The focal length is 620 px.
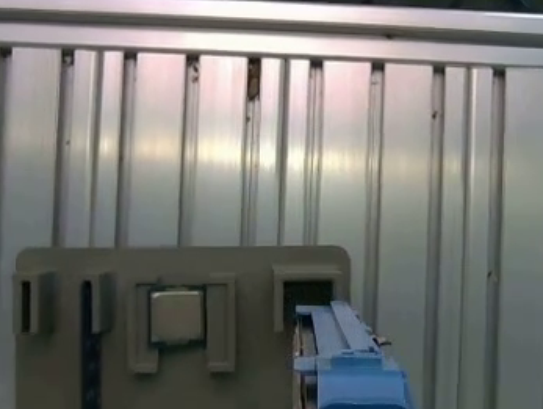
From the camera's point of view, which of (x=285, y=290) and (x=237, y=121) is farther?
(x=237, y=121)

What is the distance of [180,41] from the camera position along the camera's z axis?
40.4cm

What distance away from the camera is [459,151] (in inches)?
15.68

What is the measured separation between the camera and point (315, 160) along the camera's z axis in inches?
15.78

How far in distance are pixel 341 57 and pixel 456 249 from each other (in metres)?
0.145

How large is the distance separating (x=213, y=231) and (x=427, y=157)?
146 mm

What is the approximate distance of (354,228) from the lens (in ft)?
1.299

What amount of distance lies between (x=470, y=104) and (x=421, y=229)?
0.292 ft

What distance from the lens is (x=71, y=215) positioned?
401 millimetres

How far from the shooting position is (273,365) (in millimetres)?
383

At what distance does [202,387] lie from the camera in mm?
384

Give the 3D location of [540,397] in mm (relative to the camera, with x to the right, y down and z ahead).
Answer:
(174, 124, 387)

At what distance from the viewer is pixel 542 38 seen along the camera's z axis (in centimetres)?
40.0

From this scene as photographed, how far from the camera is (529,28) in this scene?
1.307ft

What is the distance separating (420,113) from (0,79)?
0.893 feet

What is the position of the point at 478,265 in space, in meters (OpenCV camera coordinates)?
(0.134, 0.040, 0.394)

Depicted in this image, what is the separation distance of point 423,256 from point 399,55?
0.131m

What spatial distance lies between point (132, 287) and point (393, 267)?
16.3 centimetres

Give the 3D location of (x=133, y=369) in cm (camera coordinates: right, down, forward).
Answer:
(-8.2, 9.9, 37.6)

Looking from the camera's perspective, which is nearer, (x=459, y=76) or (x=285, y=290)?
(x=285, y=290)
